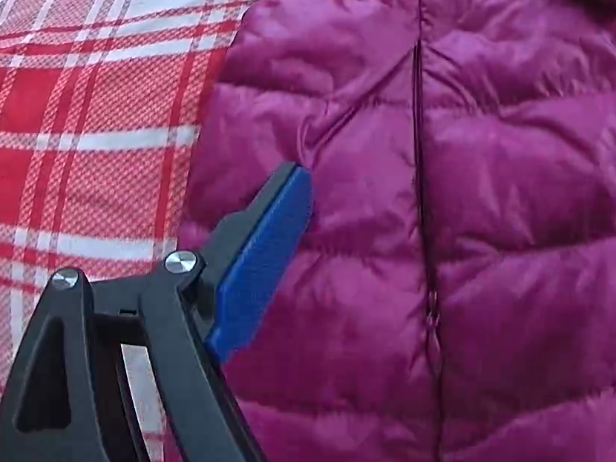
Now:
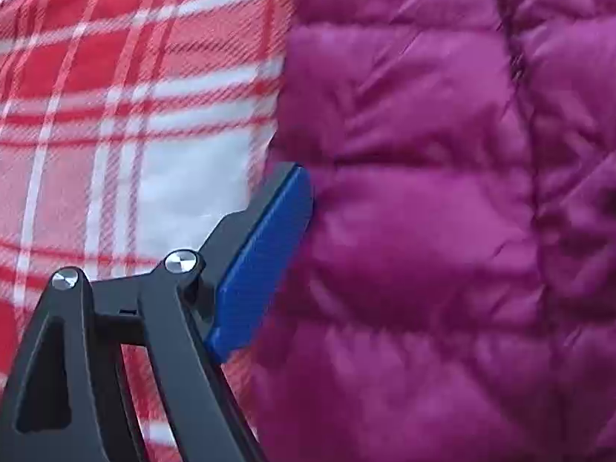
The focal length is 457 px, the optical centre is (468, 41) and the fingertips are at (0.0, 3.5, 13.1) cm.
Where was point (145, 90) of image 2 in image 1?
[48, 240]
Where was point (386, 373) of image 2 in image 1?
out of view
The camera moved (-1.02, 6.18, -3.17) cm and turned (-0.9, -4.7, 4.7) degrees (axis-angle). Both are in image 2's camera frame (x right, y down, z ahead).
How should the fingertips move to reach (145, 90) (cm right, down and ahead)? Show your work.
Match in image 1: (48, 240)
Lens distortion: too large to triangulate
Depth ~ 14.4 cm
Right of the camera ~ -12.6 cm
Down from the camera ~ 1.9 cm
From the fingertips = (right, down, depth) - fingertips = (-12.6, 1.9, 14.4) - (0.0, 3.5, 13.1) = (-12.6, -1.6, 1.3) cm
Between the fingers? no
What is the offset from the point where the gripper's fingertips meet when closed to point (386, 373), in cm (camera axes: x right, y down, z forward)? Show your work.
Match in image 1: out of view, so can't triangulate
Depth ~ 8.8 cm
Right of the camera ~ -2.0 cm
Down from the camera ~ 8.1 cm
From the fingertips = (right, down, depth) - fingertips = (-2.0, 8.1, 8.8) - (0.0, 3.5, 13.1) = (-2.0, 4.6, -4.3) cm
Between the fingers? no
